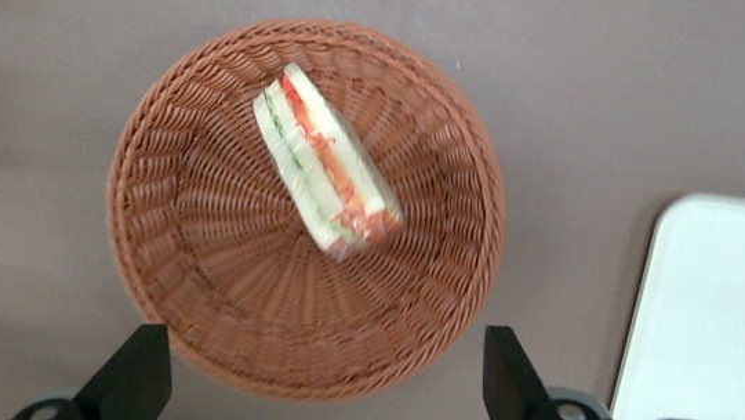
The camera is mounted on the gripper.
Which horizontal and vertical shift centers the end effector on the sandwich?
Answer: left: 14 mm, up: 16 mm
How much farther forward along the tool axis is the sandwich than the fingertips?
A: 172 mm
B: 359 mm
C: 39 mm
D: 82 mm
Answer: A
